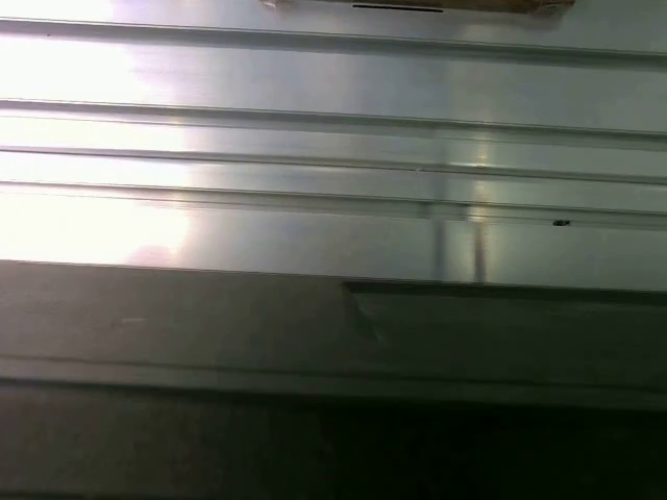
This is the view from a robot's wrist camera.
In this picture, how far from the camera is the spot at column 194, row 252?
Answer:
223 mm.
For the log: distance between the spot at column 348, row 120 and the spot at column 258, row 134?
Answer:
45 mm.
How far does the camera sit from the spot at column 190, row 48?
Answer:
201 mm.
How far off is the spot at column 258, row 134 from whoever took this picture?
Answer:
206 mm.
What's the camera's distance to the spot at column 348, row 120?
Answer:
204 mm.
Give me the range from the camera to the spot at column 43, row 205.
Answer:
216 mm.
